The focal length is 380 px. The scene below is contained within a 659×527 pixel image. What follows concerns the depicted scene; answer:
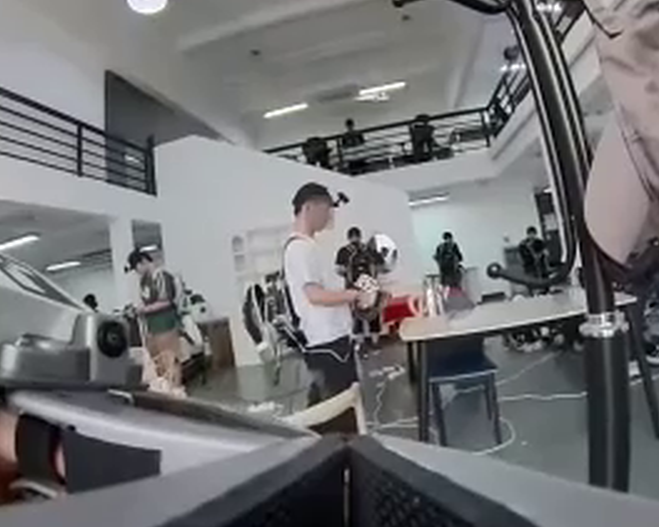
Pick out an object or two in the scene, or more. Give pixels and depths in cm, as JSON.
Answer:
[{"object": "pale pink-beige fabric cap", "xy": [647, 123], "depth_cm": 27.9}]

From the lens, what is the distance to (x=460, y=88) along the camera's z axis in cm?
795.1

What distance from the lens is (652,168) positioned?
0.289m

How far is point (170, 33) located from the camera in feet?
21.006

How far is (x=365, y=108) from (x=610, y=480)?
30.890ft

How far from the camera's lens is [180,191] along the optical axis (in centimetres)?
613.9

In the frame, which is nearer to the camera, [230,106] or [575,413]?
[575,413]

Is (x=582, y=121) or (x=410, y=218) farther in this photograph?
(x=410, y=218)

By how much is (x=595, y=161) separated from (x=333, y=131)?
924.4cm

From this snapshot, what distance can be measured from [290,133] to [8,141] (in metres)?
6.688

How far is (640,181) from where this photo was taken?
0.986 ft

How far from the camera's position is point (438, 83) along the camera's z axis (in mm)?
8359

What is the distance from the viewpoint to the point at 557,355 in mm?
3245

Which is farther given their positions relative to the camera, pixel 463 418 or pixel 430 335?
pixel 463 418

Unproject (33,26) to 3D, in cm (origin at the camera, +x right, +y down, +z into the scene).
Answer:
(-401.7, -313.5, 381.2)

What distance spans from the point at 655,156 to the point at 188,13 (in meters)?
7.825

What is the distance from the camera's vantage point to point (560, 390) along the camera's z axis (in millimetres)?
2463

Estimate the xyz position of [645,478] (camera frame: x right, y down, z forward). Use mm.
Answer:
(1434, 1006, 1289)
